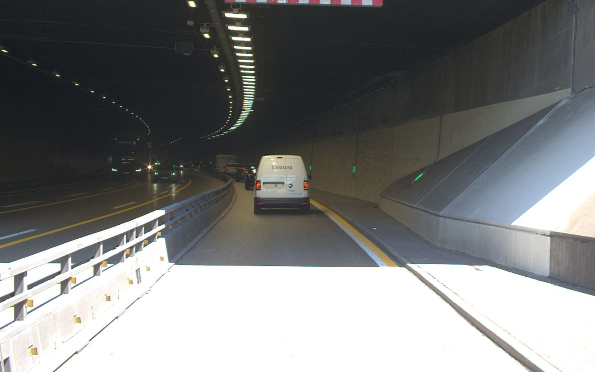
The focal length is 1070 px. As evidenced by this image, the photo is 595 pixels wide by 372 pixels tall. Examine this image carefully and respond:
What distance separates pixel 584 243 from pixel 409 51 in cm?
1757

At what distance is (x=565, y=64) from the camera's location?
20.5 m

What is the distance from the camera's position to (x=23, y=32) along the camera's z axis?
31.9 metres

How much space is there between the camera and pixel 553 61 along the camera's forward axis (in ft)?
70.1

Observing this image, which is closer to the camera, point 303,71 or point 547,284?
point 547,284

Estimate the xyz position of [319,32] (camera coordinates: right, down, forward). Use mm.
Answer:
(560, -3964, 27727)

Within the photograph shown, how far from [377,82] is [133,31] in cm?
1490

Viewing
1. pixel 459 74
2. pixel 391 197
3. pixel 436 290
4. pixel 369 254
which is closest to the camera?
pixel 436 290

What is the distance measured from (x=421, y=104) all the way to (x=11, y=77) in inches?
962

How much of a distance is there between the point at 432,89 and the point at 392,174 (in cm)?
764

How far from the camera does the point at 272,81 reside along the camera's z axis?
1794 inches

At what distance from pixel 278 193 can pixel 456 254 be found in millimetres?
14588

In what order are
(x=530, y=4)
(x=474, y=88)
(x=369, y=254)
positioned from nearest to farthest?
1. (x=369, y=254)
2. (x=530, y=4)
3. (x=474, y=88)

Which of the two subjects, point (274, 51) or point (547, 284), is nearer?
point (547, 284)

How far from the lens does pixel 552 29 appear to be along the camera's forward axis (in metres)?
21.6

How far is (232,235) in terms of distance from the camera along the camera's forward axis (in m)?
22.9

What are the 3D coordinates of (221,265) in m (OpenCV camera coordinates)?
(-1.14, 1.19, 16.02)

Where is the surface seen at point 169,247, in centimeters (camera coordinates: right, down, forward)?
(-180, 87, 1505)

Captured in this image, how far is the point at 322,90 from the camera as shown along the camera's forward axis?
49229 mm

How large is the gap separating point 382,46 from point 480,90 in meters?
3.82

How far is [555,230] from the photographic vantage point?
1475 centimetres

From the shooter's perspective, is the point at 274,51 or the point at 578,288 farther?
the point at 274,51

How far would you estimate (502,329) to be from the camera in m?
9.86
